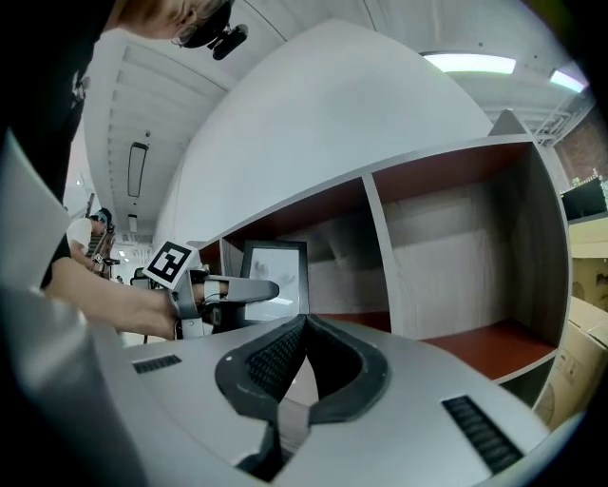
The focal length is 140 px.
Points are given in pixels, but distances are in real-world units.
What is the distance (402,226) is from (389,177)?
119 millimetres

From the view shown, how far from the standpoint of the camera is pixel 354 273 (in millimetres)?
275

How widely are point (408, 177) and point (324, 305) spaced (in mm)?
286

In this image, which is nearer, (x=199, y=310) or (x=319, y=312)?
(x=199, y=310)

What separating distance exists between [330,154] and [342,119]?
0.380 feet

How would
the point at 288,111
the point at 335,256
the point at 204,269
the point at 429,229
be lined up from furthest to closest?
the point at 288,111, the point at 335,256, the point at 429,229, the point at 204,269

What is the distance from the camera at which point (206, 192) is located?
27.24 inches

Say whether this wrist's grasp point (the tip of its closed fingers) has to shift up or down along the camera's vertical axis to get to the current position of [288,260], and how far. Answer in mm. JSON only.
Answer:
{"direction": "up", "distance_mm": 25}

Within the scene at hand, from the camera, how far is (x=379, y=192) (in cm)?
19.5

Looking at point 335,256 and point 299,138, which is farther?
point 299,138

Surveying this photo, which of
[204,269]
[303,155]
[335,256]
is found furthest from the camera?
[303,155]

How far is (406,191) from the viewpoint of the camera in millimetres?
197

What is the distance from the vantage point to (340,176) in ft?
0.534

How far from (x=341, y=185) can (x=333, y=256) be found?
0.550ft

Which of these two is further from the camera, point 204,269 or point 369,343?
point 204,269

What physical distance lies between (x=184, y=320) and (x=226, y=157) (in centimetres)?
74.6

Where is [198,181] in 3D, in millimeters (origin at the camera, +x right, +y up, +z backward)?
(-744, 430, -814)

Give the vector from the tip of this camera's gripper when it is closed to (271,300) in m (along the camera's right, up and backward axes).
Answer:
(-0.044, -0.032, -0.097)

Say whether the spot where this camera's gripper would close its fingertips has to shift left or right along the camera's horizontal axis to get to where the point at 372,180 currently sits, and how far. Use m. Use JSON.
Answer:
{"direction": "right", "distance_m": 0.081}

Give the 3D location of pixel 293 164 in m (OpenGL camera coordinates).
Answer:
(-0.035, 0.224, -0.375)

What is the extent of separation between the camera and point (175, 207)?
1194 mm

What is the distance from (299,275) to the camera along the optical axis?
0.730 ft

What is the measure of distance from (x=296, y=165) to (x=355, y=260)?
294mm

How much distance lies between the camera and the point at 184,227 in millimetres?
898

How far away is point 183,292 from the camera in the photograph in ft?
0.449

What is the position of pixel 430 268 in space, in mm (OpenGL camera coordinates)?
(219, -45, -202)

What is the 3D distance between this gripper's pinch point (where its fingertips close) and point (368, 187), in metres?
0.142
